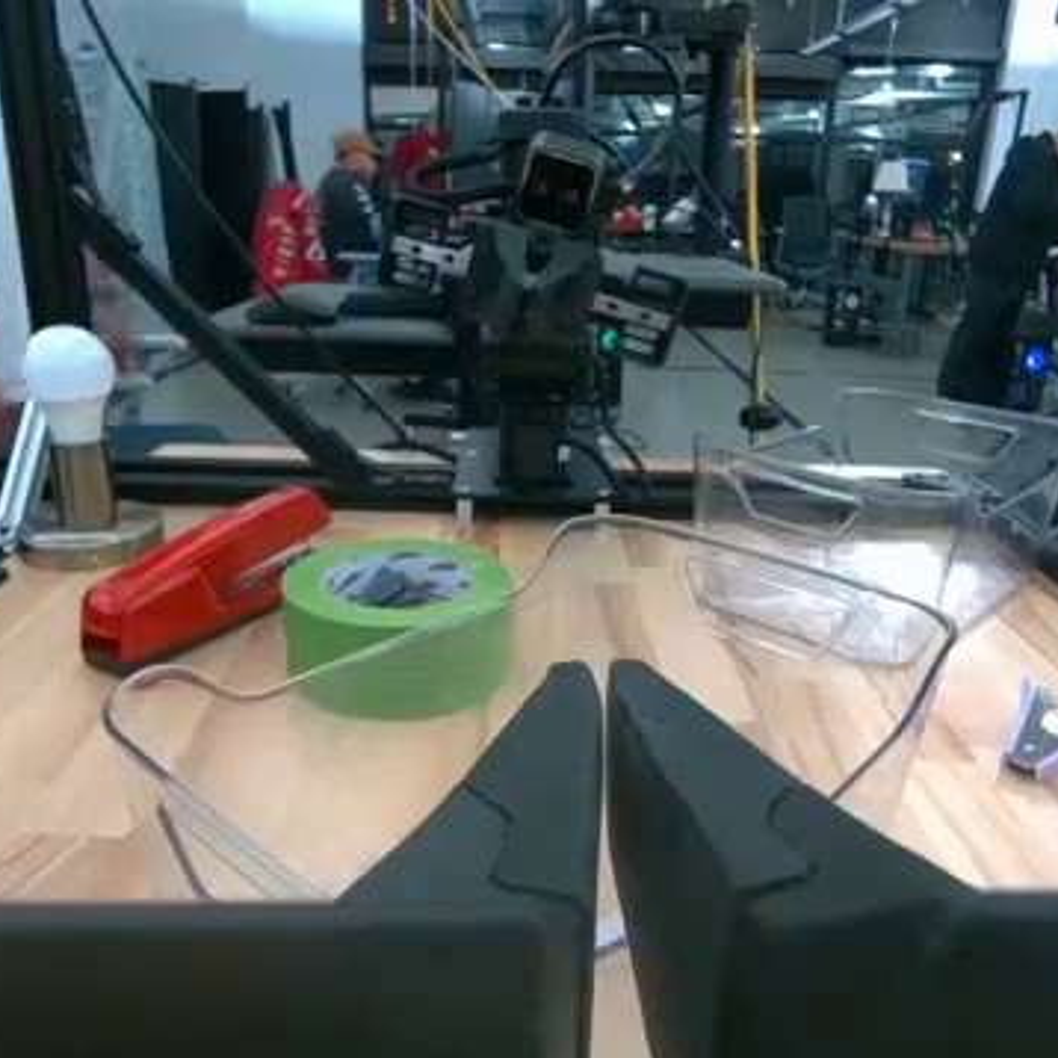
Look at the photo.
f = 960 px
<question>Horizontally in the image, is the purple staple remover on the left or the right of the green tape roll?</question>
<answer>Right</answer>
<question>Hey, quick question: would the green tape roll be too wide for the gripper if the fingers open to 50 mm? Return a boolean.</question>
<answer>True</answer>
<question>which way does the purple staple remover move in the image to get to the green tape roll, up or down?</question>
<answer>Up</answer>
